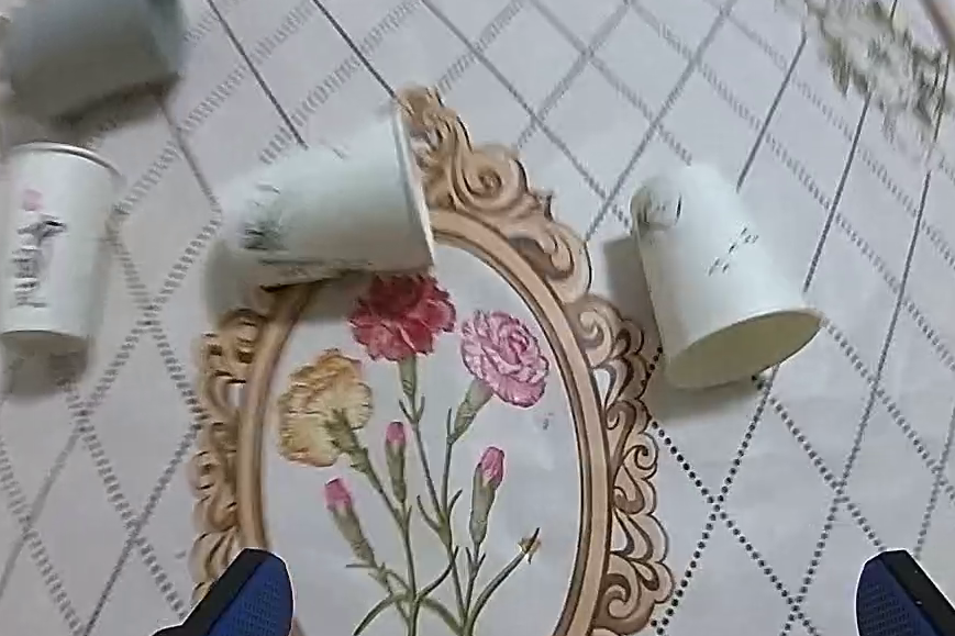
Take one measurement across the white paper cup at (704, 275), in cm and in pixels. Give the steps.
Real span ≈ 5.8 cm
Opposite edges: (648, 288), (779, 258)
Span in the image = sqrt((779 - 648)^2 + (288 - 258)^2) = 134 px
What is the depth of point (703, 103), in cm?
38.2
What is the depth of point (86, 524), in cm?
25.4
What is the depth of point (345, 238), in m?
0.268
